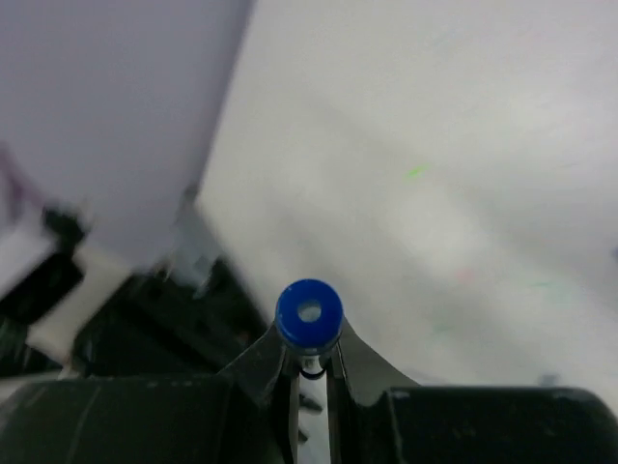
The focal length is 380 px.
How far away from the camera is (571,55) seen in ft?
0.775

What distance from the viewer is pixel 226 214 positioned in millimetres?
554

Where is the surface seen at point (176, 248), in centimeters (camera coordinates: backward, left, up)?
(-68.9, 25.5, -2.0)

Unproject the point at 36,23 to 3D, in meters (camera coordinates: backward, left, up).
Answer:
(-0.472, 0.352, 0.269)

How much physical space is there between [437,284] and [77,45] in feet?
1.814

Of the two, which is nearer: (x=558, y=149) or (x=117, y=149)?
(x=558, y=149)

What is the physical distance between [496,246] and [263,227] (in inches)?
11.50

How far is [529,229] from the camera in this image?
0.252 metres

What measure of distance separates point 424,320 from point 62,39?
56.6cm

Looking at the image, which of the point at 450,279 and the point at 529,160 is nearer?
the point at 529,160

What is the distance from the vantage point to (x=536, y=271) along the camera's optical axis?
0.813ft

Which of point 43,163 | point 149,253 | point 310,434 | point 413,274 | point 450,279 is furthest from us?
point 149,253

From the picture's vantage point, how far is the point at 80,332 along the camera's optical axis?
0.681 feet

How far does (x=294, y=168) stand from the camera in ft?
1.444

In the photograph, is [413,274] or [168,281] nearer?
[168,281]

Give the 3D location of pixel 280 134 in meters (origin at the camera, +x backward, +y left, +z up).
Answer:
(-0.462, 0.044, 0.125)

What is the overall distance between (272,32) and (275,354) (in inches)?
19.17

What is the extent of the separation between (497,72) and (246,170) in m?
0.336

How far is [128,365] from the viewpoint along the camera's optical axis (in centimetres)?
20.6

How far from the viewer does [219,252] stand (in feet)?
1.860

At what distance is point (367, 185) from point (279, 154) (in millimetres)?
149

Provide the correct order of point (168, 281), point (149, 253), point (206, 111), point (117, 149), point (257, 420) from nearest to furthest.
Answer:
point (257, 420), point (168, 281), point (117, 149), point (206, 111), point (149, 253)

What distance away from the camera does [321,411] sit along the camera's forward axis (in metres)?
0.398
